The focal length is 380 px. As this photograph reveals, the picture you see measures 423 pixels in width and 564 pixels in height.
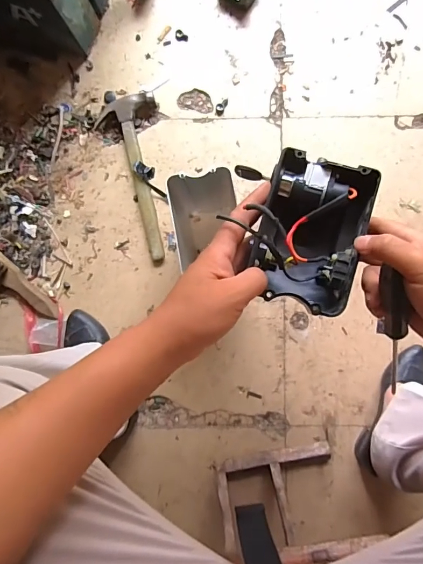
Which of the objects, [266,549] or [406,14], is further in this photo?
[406,14]

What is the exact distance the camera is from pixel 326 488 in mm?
720

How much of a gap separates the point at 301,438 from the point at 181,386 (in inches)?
9.88

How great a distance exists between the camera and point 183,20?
2.474 feet

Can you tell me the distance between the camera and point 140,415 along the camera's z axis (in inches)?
29.58

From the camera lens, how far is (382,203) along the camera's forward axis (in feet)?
2.397

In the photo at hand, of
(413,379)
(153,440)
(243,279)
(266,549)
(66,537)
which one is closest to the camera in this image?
(243,279)

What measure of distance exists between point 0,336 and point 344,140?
0.778 m

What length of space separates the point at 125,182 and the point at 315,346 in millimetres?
494

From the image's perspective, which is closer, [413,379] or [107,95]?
[413,379]

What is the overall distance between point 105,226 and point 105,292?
0.129m

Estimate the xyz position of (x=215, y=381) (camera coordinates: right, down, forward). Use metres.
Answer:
(0.009, 0.191, 0.741)

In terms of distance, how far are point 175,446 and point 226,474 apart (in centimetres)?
11.0

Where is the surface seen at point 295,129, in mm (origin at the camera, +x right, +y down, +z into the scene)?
(168, -303, 738)

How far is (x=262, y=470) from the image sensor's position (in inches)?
28.28

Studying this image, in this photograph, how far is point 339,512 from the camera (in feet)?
2.345

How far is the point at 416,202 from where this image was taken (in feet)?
2.352

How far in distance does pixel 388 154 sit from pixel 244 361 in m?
0.494

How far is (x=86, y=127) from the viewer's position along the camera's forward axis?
0.764m

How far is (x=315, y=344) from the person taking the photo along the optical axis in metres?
0.727

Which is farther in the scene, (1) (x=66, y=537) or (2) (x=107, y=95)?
(2) (x=107, y=95)

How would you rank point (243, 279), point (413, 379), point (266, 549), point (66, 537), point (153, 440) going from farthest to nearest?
point (153, 440) > point (413, 379) > point (266, 549) > point (66, 537) > point (243, 279)

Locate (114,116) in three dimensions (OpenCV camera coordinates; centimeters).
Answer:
(-18.9, -32.6, 74.8)
